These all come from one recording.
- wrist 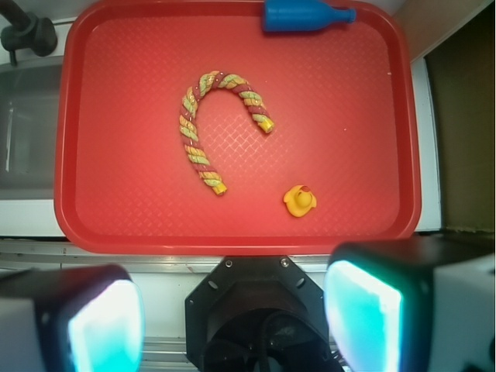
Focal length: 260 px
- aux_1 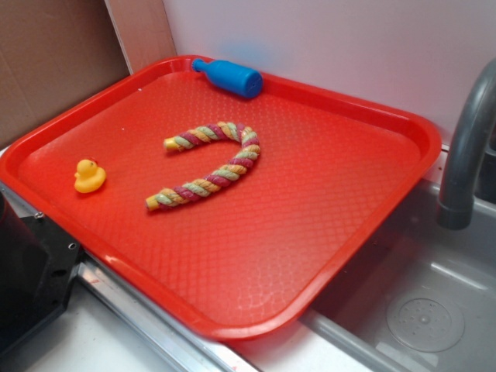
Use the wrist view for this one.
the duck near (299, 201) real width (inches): 1.3
